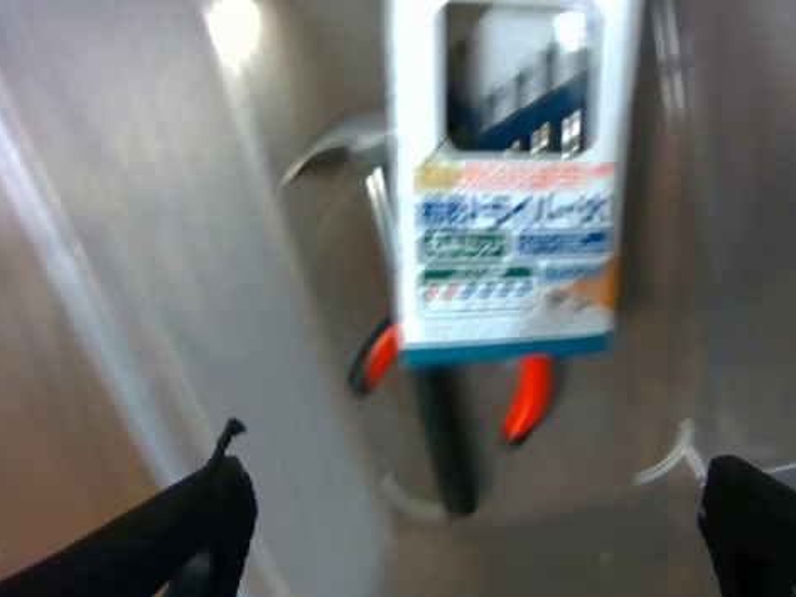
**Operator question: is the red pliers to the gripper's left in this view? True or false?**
True.

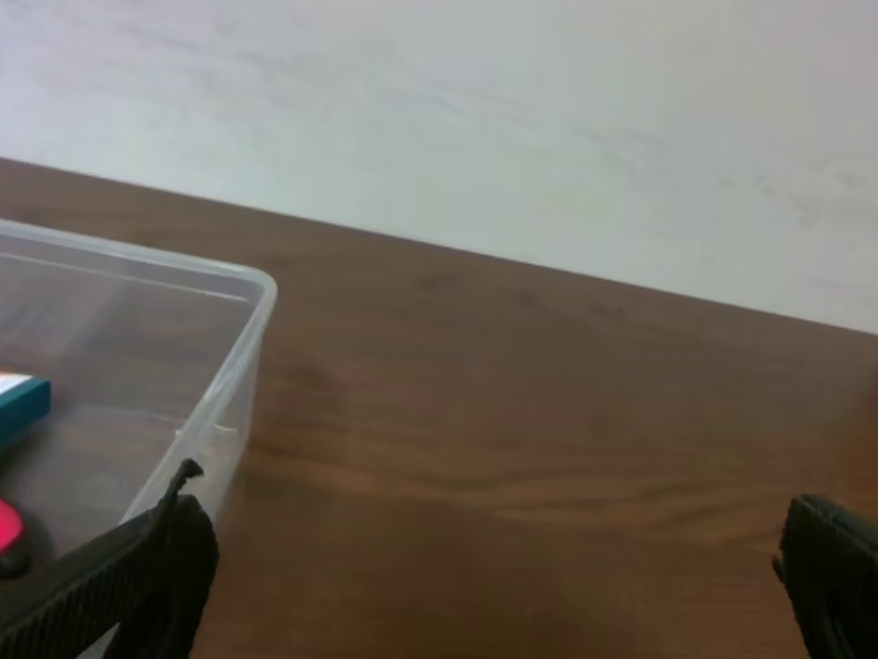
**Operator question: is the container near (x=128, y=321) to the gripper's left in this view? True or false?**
True.

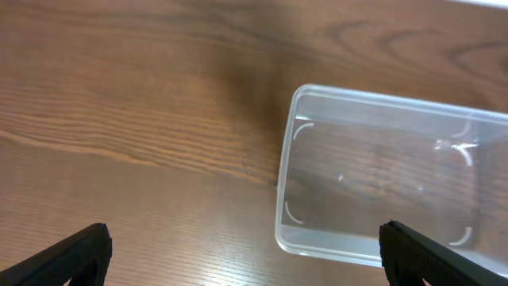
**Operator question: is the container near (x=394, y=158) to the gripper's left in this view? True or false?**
False.

